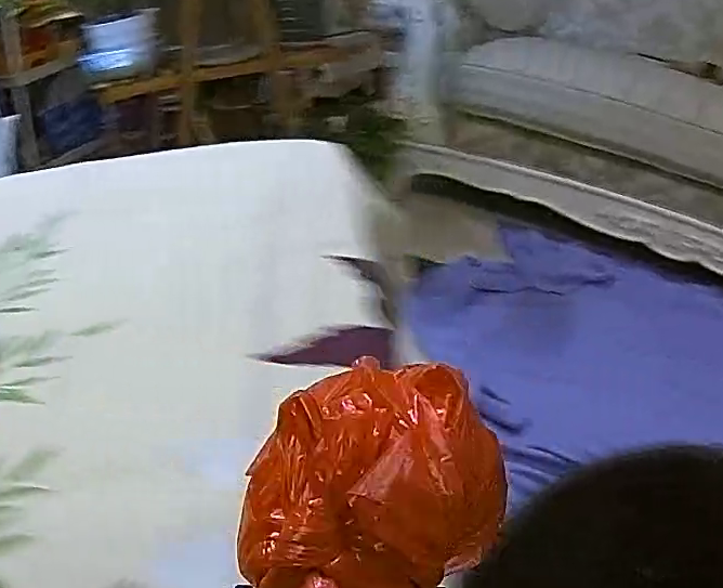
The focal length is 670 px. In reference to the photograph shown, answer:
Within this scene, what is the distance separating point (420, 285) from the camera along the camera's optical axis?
1509mm

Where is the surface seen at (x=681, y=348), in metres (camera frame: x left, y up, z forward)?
(-0.682, -0.088, 1.313)

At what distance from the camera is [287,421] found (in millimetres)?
109

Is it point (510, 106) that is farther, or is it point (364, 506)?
point (510, 106)

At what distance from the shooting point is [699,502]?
1.013 feet

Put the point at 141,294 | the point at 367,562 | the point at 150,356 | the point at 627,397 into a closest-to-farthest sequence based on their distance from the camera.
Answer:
the point at 367,562 < the point at 150,356 < the point at 141,294 < the point at 627,397

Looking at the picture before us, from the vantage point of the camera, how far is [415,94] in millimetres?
1763

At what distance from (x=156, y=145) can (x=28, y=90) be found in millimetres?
363

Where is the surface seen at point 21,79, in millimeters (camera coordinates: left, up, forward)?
(756, 529, 1339)

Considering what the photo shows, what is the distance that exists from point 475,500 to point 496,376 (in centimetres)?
115.8

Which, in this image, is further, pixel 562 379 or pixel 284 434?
pixel 562 379

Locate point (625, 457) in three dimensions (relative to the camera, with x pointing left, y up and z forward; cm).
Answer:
(-12.8, -7.4, 29.9)

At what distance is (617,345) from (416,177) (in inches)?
32.79

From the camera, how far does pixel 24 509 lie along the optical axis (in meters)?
0.186

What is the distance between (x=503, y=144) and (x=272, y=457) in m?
1.689

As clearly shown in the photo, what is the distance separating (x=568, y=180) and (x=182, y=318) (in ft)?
4.963

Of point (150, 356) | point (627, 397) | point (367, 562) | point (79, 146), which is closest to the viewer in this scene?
point (367, 562)

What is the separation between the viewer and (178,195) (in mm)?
393

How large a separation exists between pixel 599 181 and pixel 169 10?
107.7 centimetres

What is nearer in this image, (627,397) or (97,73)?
(627,397)

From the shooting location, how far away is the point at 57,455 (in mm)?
207

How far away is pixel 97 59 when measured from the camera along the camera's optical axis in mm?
1313

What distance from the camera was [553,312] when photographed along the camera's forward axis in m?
1.414
